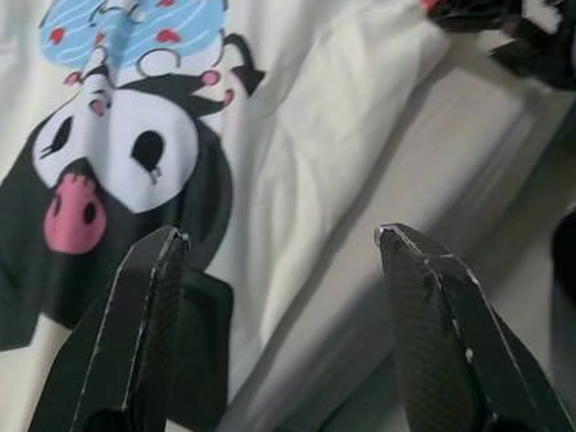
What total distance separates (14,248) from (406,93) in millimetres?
241

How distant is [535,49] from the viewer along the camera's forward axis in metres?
0.328

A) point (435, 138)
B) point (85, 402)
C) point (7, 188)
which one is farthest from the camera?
point (435, 138)

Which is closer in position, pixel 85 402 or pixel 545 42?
pixel 85 402

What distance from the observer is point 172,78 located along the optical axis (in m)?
0.334

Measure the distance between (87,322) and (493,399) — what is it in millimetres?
54

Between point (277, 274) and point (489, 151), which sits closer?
point (277, 274)

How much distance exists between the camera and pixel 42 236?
27.9 centimetres

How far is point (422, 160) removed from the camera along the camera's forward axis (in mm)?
353

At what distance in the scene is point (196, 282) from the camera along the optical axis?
11.55 inches

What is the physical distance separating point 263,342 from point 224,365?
0.085ft

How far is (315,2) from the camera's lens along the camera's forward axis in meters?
0.362

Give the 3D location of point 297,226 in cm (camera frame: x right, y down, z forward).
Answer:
(0.5, 0.7, 31.9)

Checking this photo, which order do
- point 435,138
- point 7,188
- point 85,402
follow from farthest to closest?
point 435,138 > point 7,188 > point 85,402

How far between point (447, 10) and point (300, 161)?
0.436 ft

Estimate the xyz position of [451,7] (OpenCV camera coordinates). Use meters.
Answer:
(0.100, -0.128, 0.346)

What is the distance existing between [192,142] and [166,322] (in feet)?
0.782

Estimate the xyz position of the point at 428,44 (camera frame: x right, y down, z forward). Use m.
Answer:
(0.088, -0.107, 0.354)

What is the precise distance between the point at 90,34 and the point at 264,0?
0.383ft

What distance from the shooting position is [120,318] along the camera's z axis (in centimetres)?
7.8

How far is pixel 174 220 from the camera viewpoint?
0.986 ft

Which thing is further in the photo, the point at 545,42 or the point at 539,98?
the point at 539,98

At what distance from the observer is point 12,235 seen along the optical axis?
279 mm
